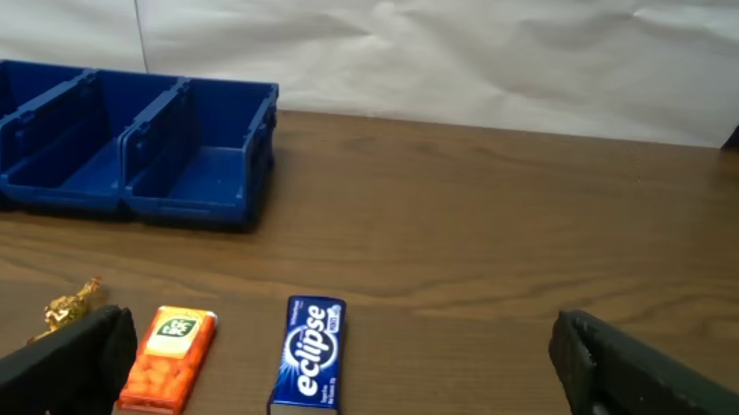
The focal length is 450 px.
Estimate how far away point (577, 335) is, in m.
0.09
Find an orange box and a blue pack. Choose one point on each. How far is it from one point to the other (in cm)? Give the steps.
Orange box: pixel (175, 345), depth ≈ 26.3 cm
Blue pack: pixel (305, 388), depth ≈ 24.4 cm
Difference in the image plane ≈ 8.0 cm
Depth difference = 26.3 - 24.4 = 1.9 cm
Total distance = sqrt(difference in the image plane^2 + depth difference^2) = sqrt(8.0^2 + 1.9^2) = 8.2 cm
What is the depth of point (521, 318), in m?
0.33
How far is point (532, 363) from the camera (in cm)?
29.5
